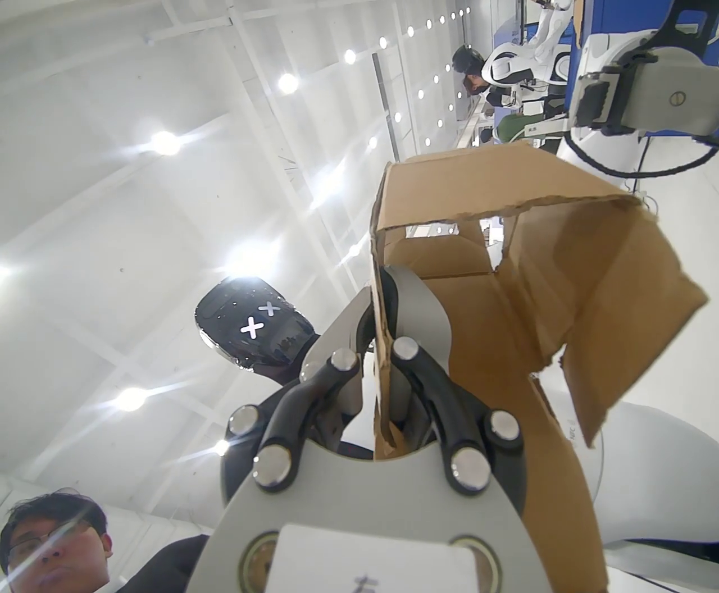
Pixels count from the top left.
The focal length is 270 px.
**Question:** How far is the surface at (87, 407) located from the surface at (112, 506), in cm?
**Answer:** Approximately 148.2 cm.

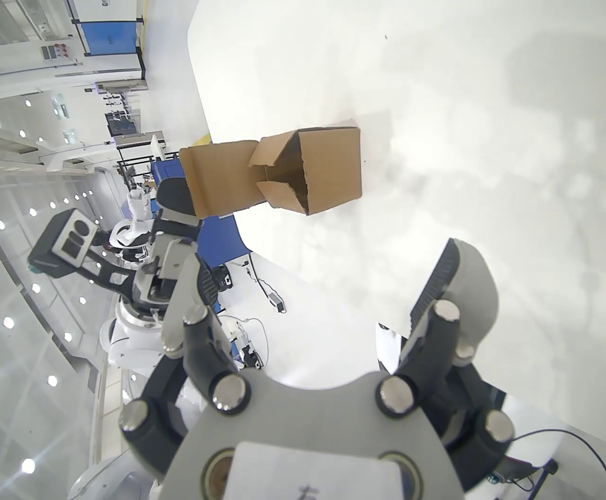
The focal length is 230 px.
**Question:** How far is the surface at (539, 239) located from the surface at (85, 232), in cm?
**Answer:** Approximately 41.5 cm.

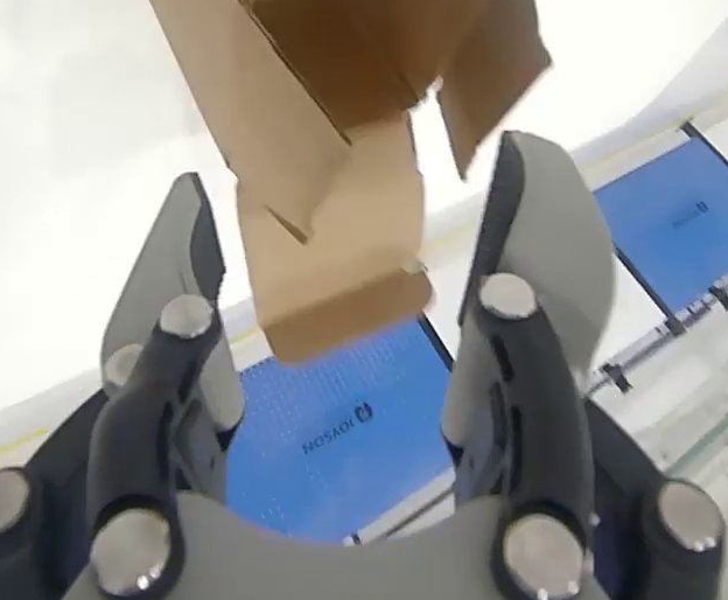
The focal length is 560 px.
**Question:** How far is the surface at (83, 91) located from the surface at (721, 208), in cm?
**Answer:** Approximately 509.1 cm.

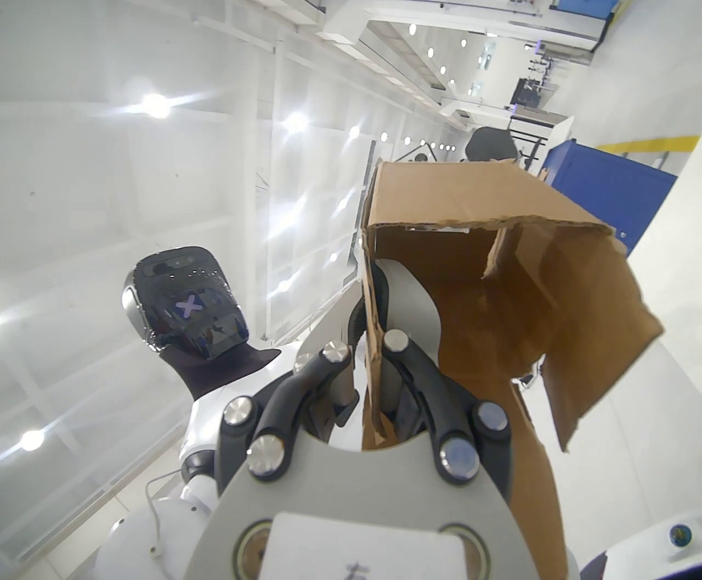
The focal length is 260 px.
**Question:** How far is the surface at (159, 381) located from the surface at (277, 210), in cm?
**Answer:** Approximately 313.9 cm.

